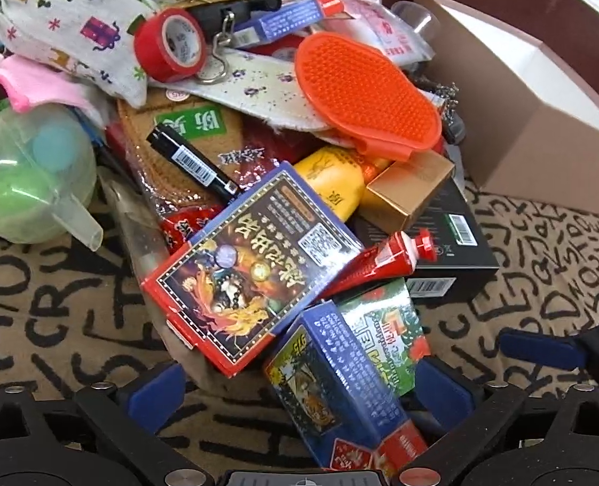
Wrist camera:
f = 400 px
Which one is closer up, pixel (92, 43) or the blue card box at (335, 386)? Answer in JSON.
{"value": "blue card box at (335, 386)"}

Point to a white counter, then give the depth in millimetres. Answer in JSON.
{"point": null, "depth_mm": null}

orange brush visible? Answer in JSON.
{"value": true}

